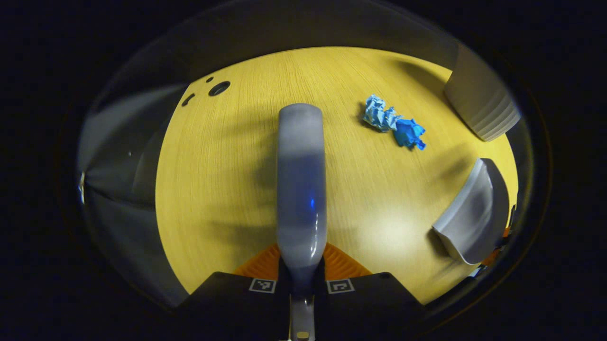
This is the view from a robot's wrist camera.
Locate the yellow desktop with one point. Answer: column 227, row 189
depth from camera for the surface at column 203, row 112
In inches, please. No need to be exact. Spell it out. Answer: Eight inches
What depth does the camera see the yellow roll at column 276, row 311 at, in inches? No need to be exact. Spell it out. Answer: No yellow roll visible
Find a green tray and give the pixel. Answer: Green tray not found
